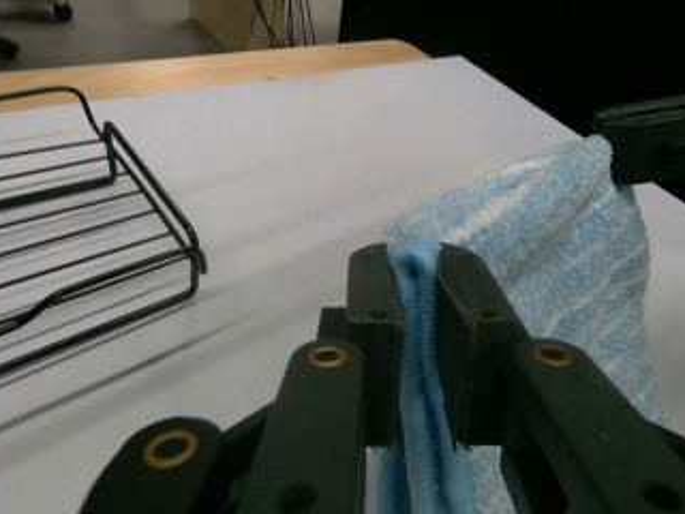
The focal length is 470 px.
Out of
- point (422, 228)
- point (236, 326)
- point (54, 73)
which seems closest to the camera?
point (422, 228)

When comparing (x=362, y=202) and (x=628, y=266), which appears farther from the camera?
(x=362, y=202)

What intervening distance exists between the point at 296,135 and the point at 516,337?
0.33m

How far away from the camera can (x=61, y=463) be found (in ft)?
0.61

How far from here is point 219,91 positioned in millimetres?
408

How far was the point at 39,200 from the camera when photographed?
0.915 ft

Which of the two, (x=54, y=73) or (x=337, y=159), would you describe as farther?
(x=54, y=73)

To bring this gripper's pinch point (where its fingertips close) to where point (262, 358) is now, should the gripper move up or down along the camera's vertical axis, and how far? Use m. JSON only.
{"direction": "down", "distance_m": 0.043}

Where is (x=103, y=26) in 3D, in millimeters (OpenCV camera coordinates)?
(-876, -846, 1734)

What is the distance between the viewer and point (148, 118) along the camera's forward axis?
1.174 ft

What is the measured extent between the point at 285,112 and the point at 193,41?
164.2 cm

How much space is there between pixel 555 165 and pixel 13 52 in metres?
1.81

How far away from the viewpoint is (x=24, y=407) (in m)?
0.20

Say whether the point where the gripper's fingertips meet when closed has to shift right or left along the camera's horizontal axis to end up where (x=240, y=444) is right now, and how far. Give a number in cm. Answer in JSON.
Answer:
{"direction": "left", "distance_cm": 2.9}

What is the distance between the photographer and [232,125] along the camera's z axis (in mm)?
375

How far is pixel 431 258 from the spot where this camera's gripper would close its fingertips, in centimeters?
1.3

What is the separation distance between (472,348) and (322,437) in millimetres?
32

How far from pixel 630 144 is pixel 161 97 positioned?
34.5 centimetres

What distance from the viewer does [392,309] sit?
0.272 feet

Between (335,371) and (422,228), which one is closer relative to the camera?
(335,371)

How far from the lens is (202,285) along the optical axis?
260 mm

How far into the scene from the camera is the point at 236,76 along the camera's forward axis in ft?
1.55

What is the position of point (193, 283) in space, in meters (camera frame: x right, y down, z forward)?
(-0.078, 0.014, 0.249)

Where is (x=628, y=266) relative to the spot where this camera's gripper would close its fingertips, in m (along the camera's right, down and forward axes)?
(0.092, -0.004, 0.055)

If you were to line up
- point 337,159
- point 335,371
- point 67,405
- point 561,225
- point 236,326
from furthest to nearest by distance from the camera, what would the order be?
point 337,159 → point 236,326 → point 67,405 → point 561,225 → point 335,371

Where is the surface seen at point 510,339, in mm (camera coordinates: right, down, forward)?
(28, 14, 76)

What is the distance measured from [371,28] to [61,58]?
100.3 cm
